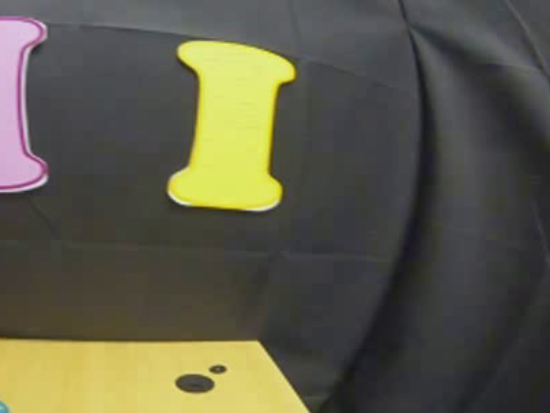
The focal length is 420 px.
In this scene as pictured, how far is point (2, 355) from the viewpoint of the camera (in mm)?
454

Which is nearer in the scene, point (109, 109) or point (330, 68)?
point (109, 109)

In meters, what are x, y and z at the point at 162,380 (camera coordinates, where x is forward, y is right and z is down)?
(0.506, -0.145, 0.271)

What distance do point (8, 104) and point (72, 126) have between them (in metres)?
0.09

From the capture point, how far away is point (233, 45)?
0.52 meters

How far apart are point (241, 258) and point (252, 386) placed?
21.4 centimetres

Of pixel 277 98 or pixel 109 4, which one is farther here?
pixel 277 98

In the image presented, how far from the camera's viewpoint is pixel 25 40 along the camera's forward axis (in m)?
0.40

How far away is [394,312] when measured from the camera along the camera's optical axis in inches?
28.65

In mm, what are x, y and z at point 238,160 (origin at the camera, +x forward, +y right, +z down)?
(574, -47, -71)

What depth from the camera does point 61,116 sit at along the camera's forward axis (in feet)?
1.46

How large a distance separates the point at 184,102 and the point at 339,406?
69.8 centimetres

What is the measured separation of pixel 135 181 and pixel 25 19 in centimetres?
28.3

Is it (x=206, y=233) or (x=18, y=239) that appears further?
(x=206, y=233)

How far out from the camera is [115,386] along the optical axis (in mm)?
462

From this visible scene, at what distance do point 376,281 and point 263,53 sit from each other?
1.564ft

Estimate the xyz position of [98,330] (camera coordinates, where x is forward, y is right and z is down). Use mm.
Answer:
(557, -267, 216)

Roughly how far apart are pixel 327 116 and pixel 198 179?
9.69 inches

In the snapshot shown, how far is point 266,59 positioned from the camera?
54.9cm

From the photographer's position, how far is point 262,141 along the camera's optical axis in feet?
1.91

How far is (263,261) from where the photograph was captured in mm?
645
